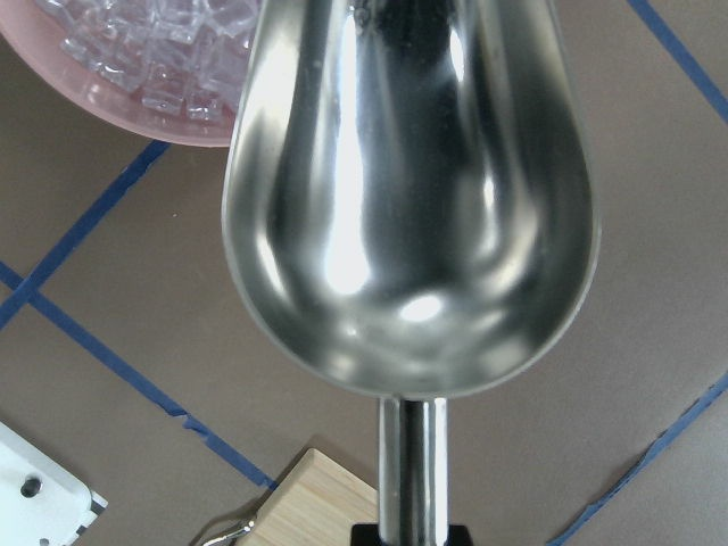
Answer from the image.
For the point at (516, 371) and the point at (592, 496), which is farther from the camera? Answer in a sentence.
In terms of distance to the camera, between the point at (516, 371) and the point at (592, 496) the larger belongs to the point at (592, 496).
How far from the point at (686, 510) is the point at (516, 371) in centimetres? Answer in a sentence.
From the point at (516, 371) to the point at (686, 510) it is 38.7 cm.
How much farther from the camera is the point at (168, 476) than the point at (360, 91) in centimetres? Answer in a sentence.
The additional distance from the camera to the point at (168, 476), beyond the point at (360, 91), is 24.9 cm.
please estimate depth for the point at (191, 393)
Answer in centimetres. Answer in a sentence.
The point at (191, 393) is at a depth of 34.8 cm.
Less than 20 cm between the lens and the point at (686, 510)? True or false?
False
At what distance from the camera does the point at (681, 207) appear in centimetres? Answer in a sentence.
The point at (681, 207) lies at roughly 35.6 cm from the camera.
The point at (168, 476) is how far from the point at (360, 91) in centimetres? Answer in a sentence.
The 3D distance between the point at (360, 91) and the point at (168, 476) comes to 33.2 cm.
